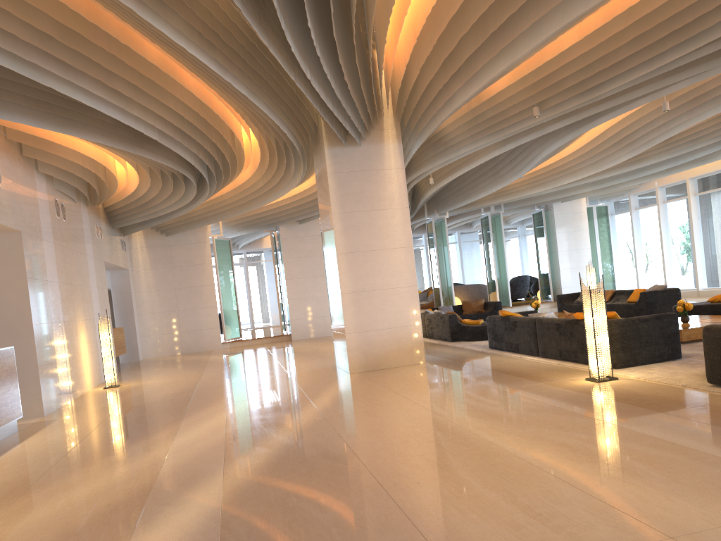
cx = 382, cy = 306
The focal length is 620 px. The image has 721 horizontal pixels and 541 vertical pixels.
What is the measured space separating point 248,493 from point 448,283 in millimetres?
17081

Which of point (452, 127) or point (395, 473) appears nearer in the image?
point (395, 473)

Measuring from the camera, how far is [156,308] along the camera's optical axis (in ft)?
60.4

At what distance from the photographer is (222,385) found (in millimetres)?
10008

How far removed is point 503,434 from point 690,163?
13.9m

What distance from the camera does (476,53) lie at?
7019 millimetres

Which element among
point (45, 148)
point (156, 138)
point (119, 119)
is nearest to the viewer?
point (119, 119)

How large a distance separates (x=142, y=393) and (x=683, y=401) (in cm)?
808

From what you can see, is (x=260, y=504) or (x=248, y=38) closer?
(x=260, y=504)

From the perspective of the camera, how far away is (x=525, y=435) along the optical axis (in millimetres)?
4840

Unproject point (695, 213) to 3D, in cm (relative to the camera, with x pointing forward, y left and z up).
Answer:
(1830, -918, 272)

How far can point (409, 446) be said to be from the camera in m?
4.91

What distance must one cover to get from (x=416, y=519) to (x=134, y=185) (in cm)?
1184

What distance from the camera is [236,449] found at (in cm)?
547

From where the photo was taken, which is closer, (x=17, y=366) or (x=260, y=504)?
(x=260, y=504)

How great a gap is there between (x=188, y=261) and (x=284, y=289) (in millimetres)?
2999

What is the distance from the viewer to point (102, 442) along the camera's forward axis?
6.42m

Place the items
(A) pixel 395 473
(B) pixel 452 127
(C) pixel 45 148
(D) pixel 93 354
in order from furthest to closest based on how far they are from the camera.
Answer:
(D) pixel 93 354
(B) pixel 452 127
(C) pixel 45 148
(A) pixel 395 473

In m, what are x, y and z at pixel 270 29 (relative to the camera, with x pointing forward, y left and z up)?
(5.62, 1.01, 2.49)

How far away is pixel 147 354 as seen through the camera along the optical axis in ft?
60.2

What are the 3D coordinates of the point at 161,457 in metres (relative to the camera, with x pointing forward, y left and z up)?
(5.46, 1.93, -1.32)

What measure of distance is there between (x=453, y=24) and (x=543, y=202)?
15.3 meters

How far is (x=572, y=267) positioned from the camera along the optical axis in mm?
21257
